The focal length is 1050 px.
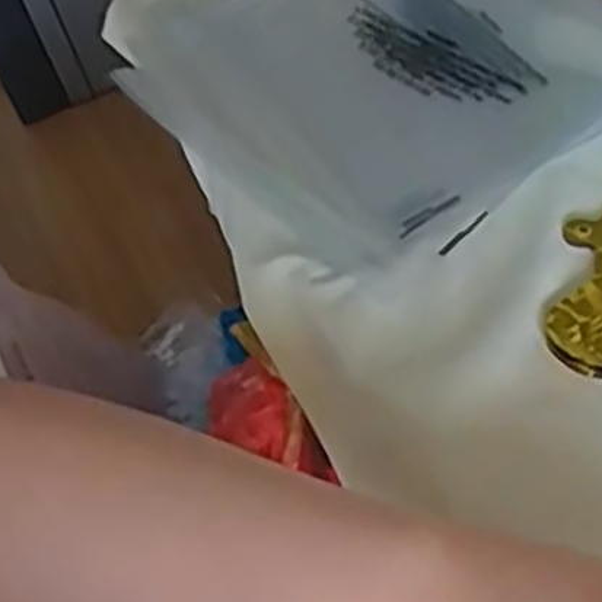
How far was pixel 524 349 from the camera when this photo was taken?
0.423m

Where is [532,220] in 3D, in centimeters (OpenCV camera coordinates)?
(10.3, -3.5, 45.9)

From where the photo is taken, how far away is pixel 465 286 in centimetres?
44.4

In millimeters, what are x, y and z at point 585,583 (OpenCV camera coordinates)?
(86, 86, 322)

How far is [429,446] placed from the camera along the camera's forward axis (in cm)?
41.6

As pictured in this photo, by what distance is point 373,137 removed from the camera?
506mm

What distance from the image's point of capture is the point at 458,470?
0.408 meters

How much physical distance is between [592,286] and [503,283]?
3.8 centimetres

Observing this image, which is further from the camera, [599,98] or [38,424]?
[599,98]

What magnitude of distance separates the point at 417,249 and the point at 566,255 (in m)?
0.065

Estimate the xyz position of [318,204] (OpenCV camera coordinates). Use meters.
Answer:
(0.008, -0.045, 0.490)

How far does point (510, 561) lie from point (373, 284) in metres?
0.161

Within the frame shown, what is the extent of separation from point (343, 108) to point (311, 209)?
0.066 meters

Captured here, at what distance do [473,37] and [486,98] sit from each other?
51 mm

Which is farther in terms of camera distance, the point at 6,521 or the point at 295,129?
the point at 295,129

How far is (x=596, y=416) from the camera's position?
401 millimetres

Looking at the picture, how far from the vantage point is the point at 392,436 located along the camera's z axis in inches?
16.69

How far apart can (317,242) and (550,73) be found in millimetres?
148

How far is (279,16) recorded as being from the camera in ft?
1.886

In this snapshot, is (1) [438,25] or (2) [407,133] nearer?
(2) [407,133]

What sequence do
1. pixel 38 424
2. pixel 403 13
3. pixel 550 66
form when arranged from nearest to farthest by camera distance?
pixel 38 424 → pixel 550 66 → pixel 403 13

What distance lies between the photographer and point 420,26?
55.2cm

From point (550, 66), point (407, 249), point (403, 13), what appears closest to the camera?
point (407, 249)
